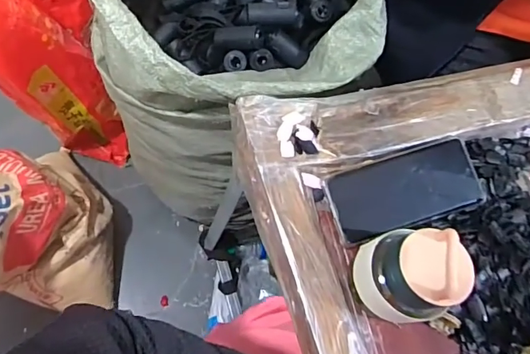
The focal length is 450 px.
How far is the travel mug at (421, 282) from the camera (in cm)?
40.0
